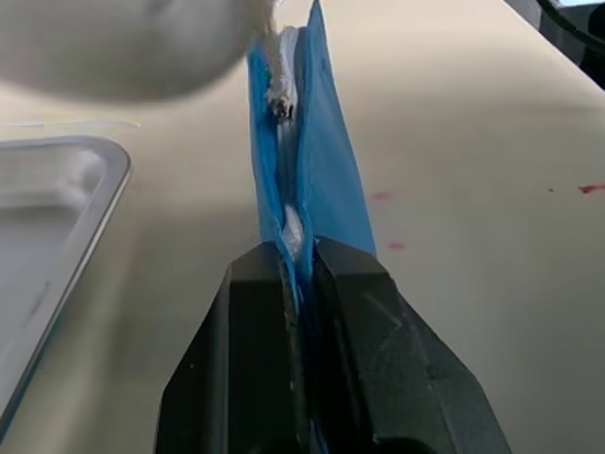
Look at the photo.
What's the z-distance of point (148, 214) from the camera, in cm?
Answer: 26.1
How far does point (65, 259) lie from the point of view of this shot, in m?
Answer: 0.214
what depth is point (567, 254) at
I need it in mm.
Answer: 217
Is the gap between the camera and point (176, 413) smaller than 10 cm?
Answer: Yep.
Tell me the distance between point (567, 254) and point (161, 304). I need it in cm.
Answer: 14.3
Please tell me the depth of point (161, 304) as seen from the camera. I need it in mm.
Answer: 210
